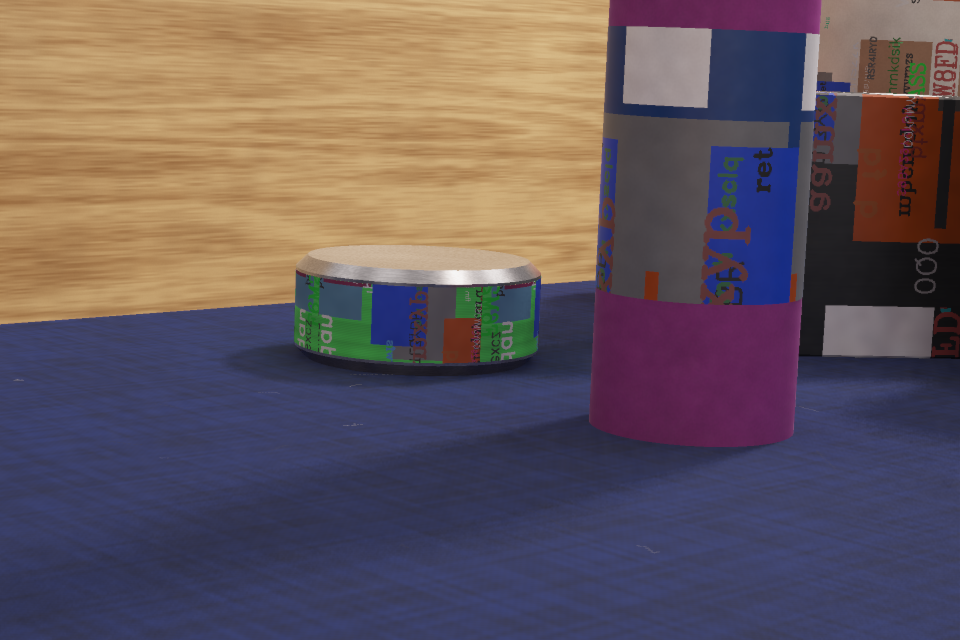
Operator: What's the camera depth reading for the can near (417, 309) (mm)?
Robot: 610 mm.
Operator: What's the camera depth reading for the spot at pixel (73, 553) (mm)?
Robot: 390 mm.
Operator: What's the camera depth reading for the spot at pixel (733, 290) (mm)?
Robot: 517 mm.
Operator: What's the camera depth reading for the spot at pixel (405, 95) (mm)?
Robot: 1226 mm.
